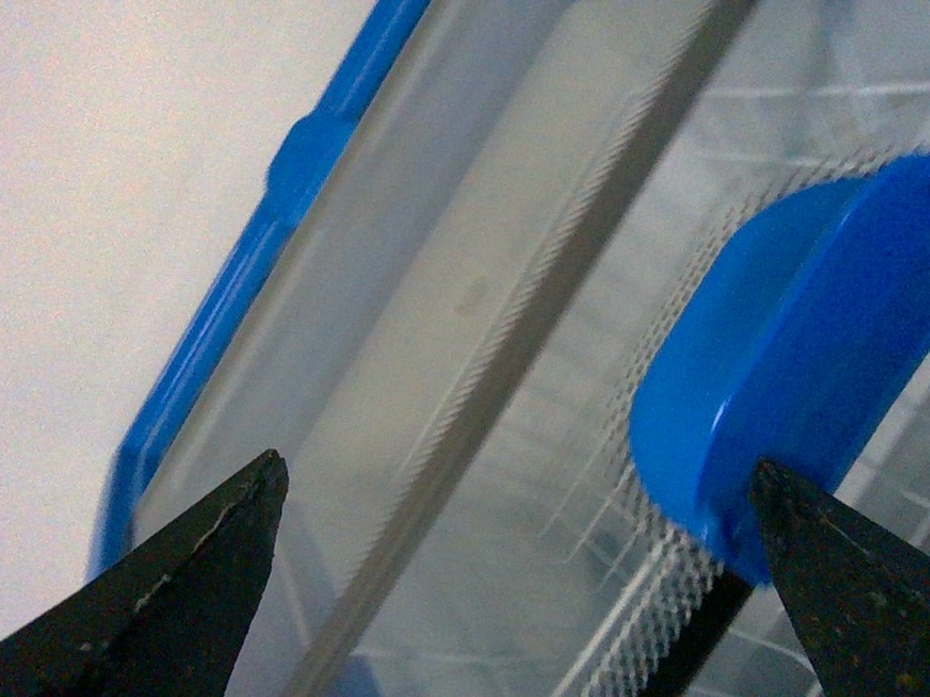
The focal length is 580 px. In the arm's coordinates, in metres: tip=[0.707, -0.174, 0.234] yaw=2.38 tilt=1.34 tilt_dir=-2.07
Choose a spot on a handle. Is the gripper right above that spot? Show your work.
Handle: at (798, 350)
Going straight down, the gripper lands at: (568, 504)
Error right in the picture: about 0.046 m
Error up in the picture: about 0.013 m
Picture right, in the arm's axes = (cos(yaw), sin(yaw)) = (cos(2.38), sin(2.38)) = (-0.724, 0.690)
Picture up, in the arm's axes = (-sin(yaw), cos(yaw)) = (-0.690, -0.724)
Move = error right * picture right + error up * picture up = 0.046 * (-0.724, 0.690) + 0.013 * (-0.690, -0.724) = (-0.042, 0.022) m
Target = tip + move = (0.707, -0.174) + (-0.042, 0.022) = (0.665, -0.152) m
Length of the move = sqrt((-0.042)^2 + 0.022^2) = 0.047 m
Lined up (within 0.02 m)? 0.047 >= 0.02, so no
